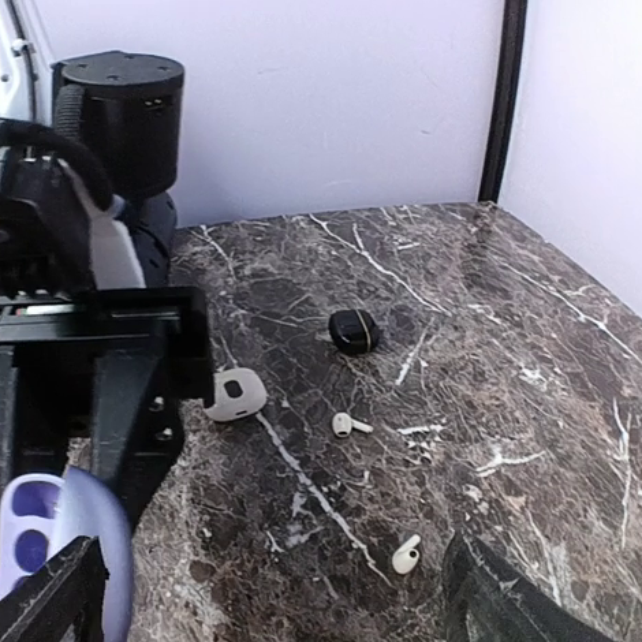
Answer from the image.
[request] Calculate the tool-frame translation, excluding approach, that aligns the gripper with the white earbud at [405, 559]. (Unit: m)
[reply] Right by 0.085 m / down by 0.162 m.
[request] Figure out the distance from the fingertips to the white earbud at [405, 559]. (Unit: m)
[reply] About 0.217 m.
